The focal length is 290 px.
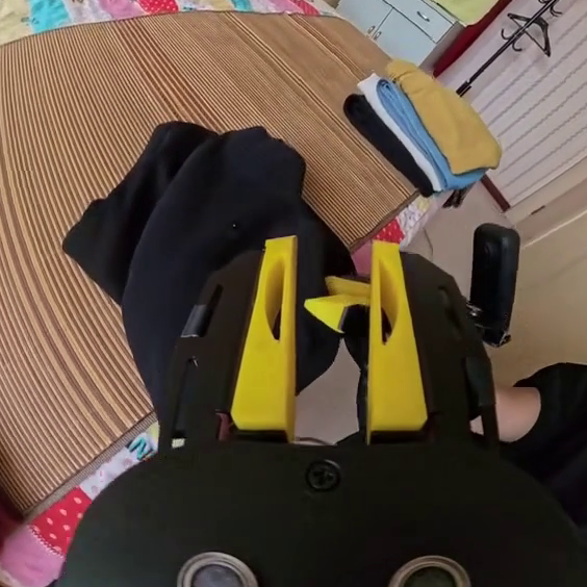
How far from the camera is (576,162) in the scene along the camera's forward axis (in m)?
1.568

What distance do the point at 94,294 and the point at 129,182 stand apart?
0.497 ft

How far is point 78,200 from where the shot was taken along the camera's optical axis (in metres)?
0.343

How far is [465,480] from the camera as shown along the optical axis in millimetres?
46

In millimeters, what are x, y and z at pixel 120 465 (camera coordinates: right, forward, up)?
(-192, 267, -191)

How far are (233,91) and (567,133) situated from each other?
269.9cm

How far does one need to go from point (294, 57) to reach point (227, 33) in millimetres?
210

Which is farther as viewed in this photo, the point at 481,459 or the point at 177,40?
the point at 177,40

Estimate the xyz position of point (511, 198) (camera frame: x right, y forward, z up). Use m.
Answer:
(2.064, 2.191, 0.852)

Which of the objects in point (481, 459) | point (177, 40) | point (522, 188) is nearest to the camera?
point (481, 459)

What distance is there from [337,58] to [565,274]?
1488 millimetres

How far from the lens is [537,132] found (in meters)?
1.661

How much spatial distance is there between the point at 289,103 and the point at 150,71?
0.326 metres

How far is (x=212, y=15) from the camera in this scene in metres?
0.625

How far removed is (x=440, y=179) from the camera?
1.921 feet

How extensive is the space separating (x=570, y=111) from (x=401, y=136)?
233.2cm

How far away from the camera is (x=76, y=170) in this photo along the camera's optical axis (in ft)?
1.155

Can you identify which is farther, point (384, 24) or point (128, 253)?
point (384, 24)

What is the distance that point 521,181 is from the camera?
79.77 inches

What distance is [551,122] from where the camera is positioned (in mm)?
1523

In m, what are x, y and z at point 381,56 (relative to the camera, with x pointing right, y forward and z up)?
(0.335, 0.908, 0.959)

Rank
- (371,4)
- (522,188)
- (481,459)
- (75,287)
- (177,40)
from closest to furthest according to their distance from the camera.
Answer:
(481,459) → (75,287) → (177,40) → (371,4) → (522,188)

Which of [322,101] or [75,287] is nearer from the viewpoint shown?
[75,287]
